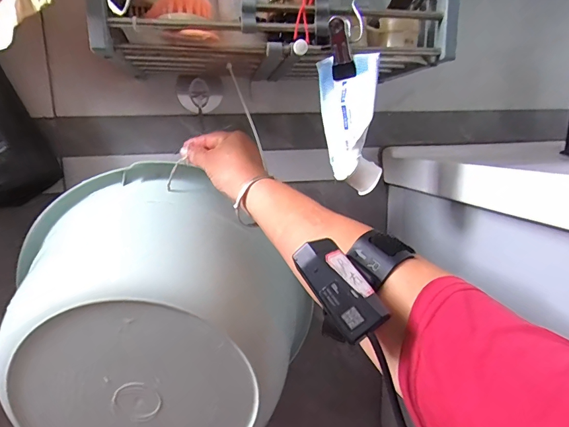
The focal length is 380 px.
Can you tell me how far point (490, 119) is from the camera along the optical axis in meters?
0.633

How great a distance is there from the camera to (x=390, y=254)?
0.281 m

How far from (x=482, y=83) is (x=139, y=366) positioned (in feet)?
2.789

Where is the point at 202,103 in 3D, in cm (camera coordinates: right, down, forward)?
(-11.4, -15.4, 53.7)

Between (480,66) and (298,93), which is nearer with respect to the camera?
(298,93)

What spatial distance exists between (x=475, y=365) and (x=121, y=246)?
13.84 inches

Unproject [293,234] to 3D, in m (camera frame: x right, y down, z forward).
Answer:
(0.008, 0.019, 0.335)

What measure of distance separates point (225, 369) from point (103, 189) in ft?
0.831

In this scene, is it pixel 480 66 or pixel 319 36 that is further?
pixel 480 66

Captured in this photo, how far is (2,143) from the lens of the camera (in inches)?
17.41

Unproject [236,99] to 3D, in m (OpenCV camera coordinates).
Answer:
(-0.070, -0.167, 0.562)

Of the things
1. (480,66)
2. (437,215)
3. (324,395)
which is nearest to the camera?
(437,215)

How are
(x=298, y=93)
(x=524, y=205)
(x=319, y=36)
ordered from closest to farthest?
(x=524, y=205) → (x=319, y=36) → (x=298, y=93)

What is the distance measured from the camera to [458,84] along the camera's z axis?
36.50 inches

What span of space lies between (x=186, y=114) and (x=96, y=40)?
8.28 inches

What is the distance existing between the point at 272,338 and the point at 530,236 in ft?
0.899

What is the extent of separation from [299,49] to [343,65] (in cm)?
4.5

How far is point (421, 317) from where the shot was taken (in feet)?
0.821

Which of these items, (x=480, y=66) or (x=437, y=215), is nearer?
(x=437, y=215)

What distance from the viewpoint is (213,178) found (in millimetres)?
414

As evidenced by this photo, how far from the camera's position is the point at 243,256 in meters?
0.428

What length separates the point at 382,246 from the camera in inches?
11.21

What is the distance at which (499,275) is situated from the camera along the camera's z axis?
0.379 metres
